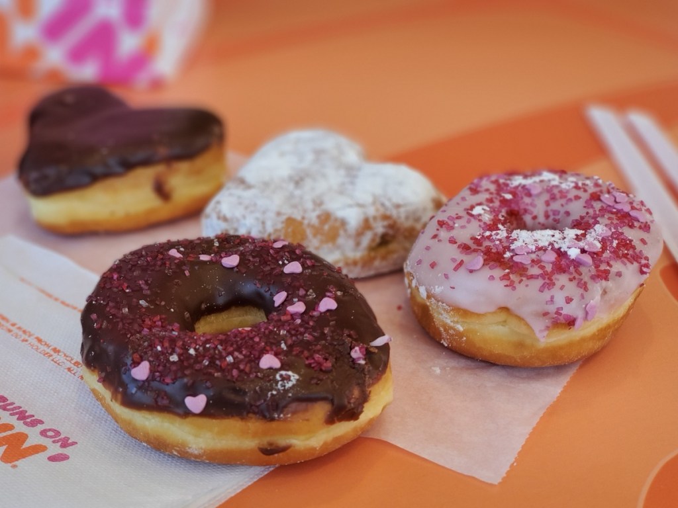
The distance from the camera to the pink frosted donut at (531,266) is 40.7 cm.
The 3D distance between the chocolate frosted donut at (238,368) and the heart-shaped pastry at (326,201) comes to 11.9 cm.
The estimated depth of the chocolate frosted donut at (238,368) from the camera is 37.2 cm.
Point (18,427) and the heart-shaped pastry at (326,201) differ in depth, and the closer of them is point (18,427).
Between point (377,198) and point (668,409), the object deeper in the scene is point (377,198).
